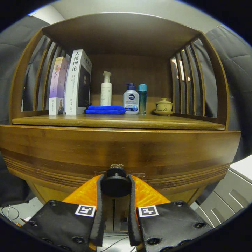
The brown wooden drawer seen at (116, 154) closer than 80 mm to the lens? no
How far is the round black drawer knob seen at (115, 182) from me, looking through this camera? The depth is 115 mm.
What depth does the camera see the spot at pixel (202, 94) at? I'd estimate 303 mm.
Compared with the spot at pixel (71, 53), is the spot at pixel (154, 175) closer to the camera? yes
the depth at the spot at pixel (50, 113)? Depth: 311 mm.
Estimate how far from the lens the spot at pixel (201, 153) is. Its depth is about 187 mm.
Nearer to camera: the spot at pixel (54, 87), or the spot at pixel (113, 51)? Closer: the spot at pixel (54, 87)
